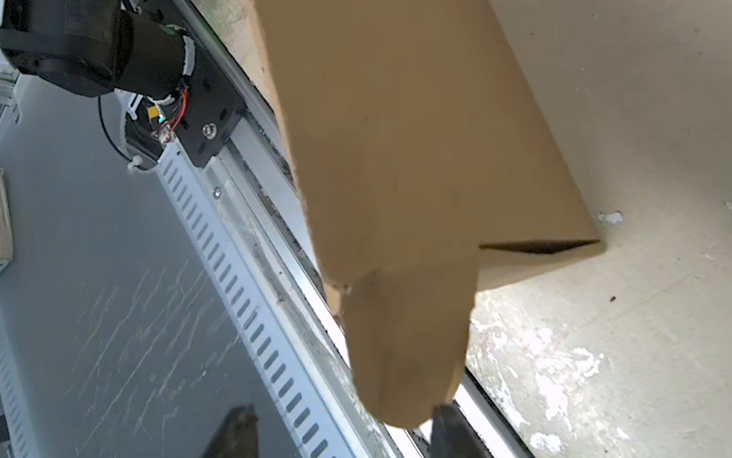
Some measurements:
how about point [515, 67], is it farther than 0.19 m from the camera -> Yes
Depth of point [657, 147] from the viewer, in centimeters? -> 24.4 cm
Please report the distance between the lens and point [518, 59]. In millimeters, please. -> 278 mm
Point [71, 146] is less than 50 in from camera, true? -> Yes
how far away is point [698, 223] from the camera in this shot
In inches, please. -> 9.3 in
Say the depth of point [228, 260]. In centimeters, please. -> 40.7 cm
